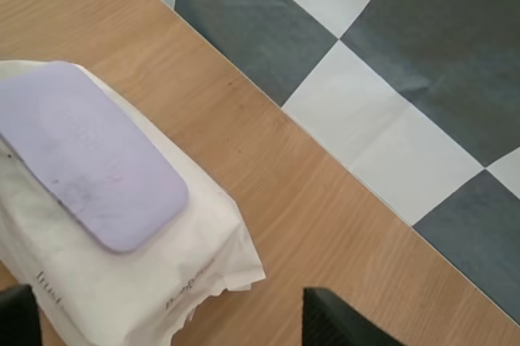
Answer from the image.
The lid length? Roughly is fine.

12 centimetres

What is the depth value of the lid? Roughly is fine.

25 centimetres

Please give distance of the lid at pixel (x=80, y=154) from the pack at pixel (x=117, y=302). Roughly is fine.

8 centimetres

